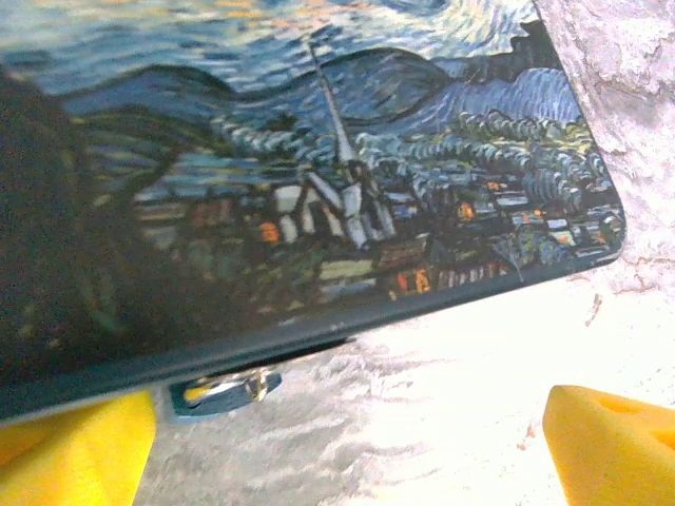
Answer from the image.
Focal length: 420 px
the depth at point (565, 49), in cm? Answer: Estimated at 27.8cm.
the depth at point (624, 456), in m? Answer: 0.068m, roughly.
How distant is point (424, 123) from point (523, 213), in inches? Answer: My estimate is 1.0in.
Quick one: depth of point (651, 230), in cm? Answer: Roughly 25.2cm.
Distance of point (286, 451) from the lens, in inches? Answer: Looks like 4.6in.
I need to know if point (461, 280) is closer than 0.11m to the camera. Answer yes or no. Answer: Yes
